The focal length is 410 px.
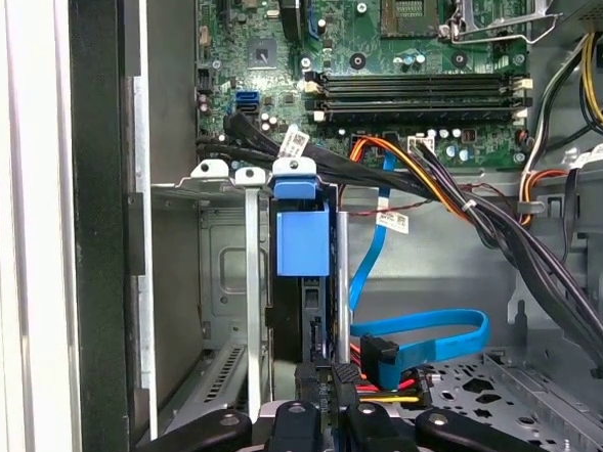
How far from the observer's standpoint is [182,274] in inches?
10.39

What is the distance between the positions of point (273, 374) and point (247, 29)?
0.821 feet

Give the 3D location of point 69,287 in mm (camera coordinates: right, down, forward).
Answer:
(-192, 51, 332)

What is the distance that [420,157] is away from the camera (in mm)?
267

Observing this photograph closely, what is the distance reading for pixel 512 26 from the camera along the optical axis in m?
0.291

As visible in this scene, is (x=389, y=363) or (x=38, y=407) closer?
(x=389, y=363)

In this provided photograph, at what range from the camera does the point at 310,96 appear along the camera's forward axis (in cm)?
29.7

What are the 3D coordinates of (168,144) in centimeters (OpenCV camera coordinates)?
(-7.2, -4.4, 21.9)

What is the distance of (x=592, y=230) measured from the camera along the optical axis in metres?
0.234

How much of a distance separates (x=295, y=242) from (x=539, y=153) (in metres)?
0.224

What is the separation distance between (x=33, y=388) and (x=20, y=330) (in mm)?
49

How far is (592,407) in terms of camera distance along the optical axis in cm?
23.6

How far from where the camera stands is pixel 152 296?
15.8 cm

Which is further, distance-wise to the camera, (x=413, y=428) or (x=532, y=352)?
(x=532, y=352)

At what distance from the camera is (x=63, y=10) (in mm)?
326

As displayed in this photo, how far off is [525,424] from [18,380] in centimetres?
37.8

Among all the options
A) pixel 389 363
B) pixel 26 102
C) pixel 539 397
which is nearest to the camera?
pixel 389 363

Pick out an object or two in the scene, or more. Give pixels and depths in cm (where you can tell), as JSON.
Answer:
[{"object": "disk", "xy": [301, 243], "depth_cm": 16.5}, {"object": "metal drive cage", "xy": [224, 283], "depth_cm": 32.0}, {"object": "blue data cable", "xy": [424, 335]}]
